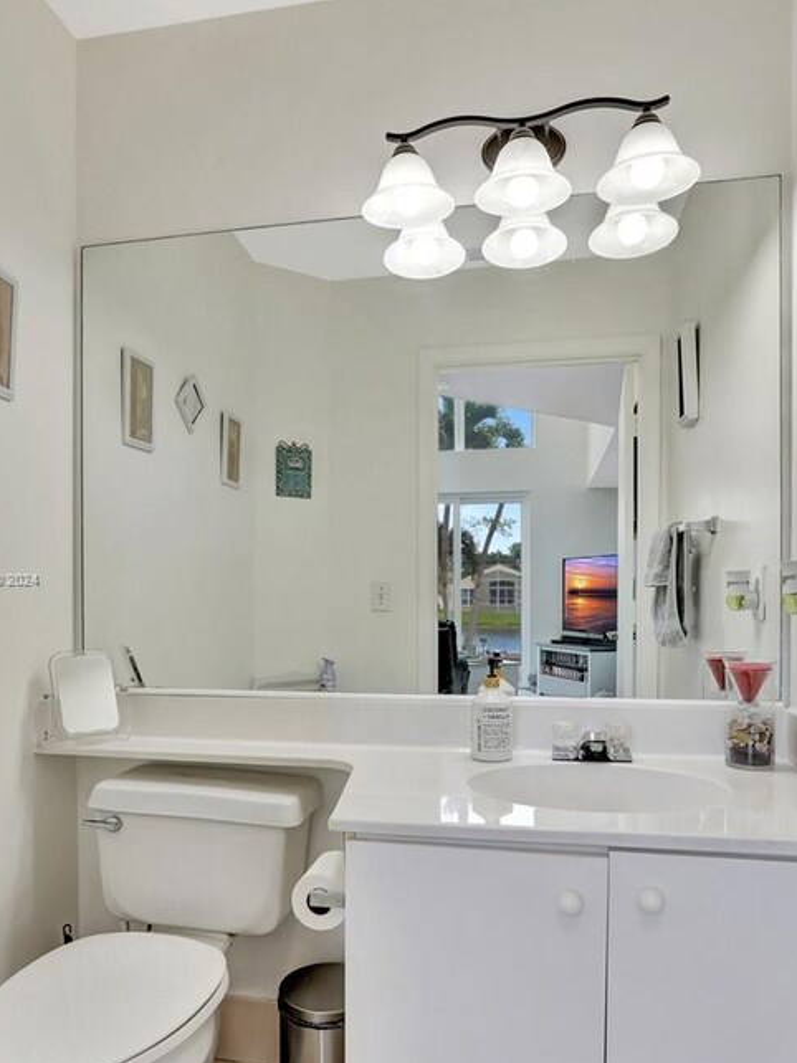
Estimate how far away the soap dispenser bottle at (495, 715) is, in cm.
156.4
